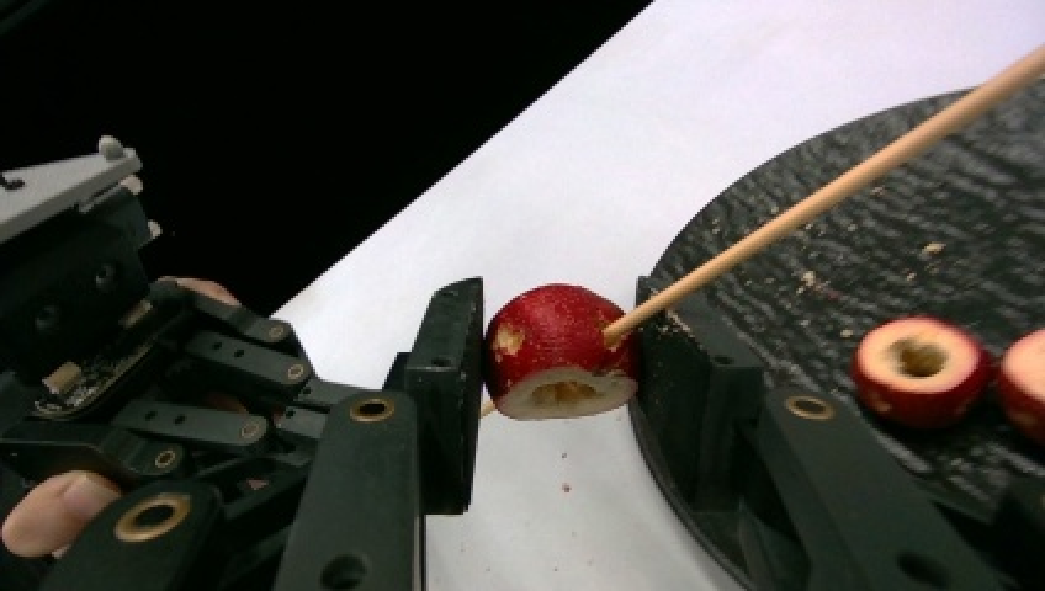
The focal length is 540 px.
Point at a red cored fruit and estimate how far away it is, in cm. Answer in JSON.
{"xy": [555, 375], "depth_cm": 8.8}
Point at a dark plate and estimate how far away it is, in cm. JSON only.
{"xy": [927, 247], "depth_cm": 18.2}
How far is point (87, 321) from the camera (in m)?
0.187
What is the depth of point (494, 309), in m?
0.315
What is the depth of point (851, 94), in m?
0.279
